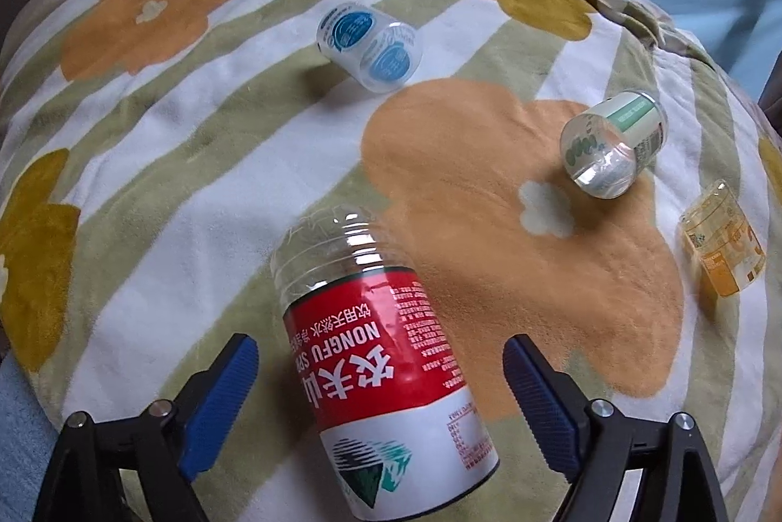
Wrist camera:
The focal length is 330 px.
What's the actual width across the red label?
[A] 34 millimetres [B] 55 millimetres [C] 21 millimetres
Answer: [B]
